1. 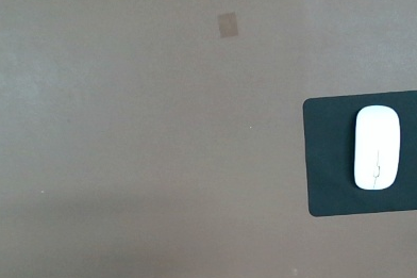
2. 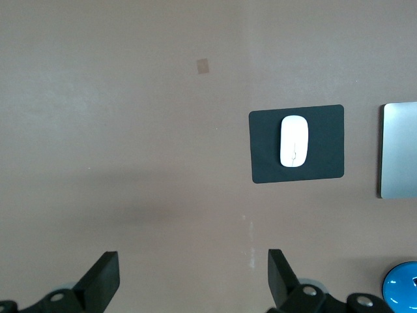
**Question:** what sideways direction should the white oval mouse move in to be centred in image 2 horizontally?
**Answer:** left

